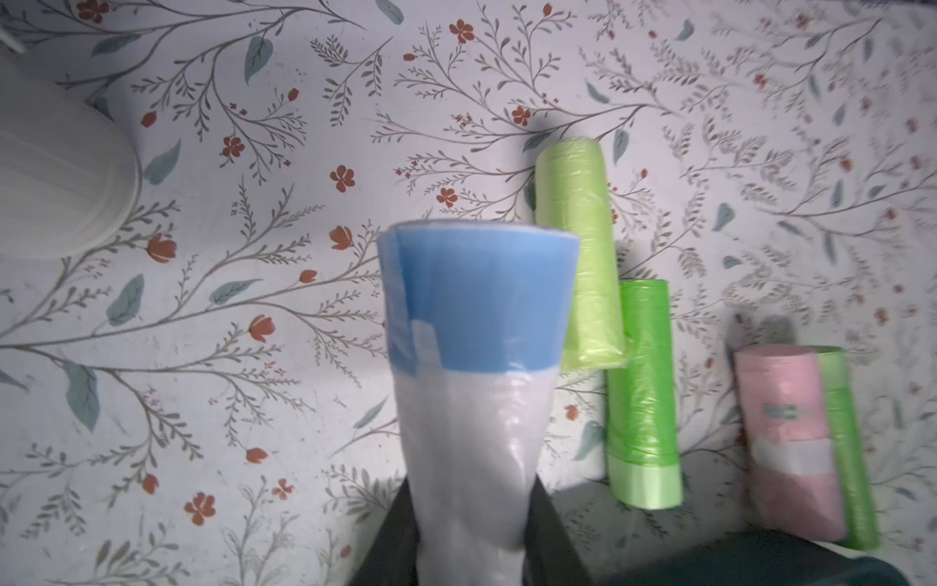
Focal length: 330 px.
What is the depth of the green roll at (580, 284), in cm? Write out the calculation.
Actual size ≈ 14.2 cm
Edges: (565, 140), (590, 368)
Size in the image = √((590 - 565)² + (368 - 140)²) = 229 px
Depth = focal length × actual size / size in the image = 330 × 14.2 / 229 = 20.5 cm
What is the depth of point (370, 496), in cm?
21.7
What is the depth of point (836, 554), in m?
0.227
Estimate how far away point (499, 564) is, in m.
0.070
